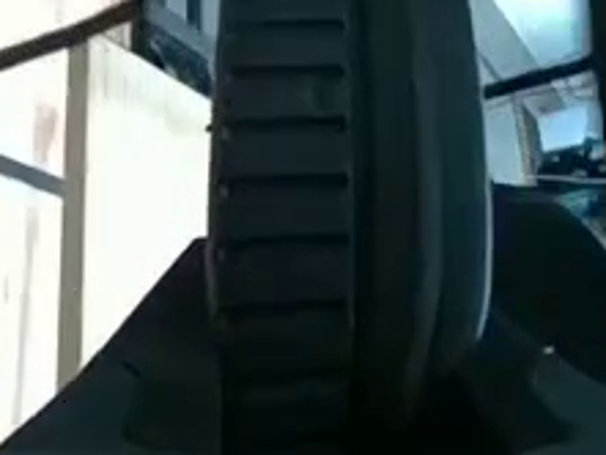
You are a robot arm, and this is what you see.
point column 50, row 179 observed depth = 21.7 inches
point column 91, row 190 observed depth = 14.0 inches
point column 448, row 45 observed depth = 3.4 inches
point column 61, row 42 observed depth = 14.9 inches
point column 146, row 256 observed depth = 15.1 inches
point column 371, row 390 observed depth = 3.2 inches
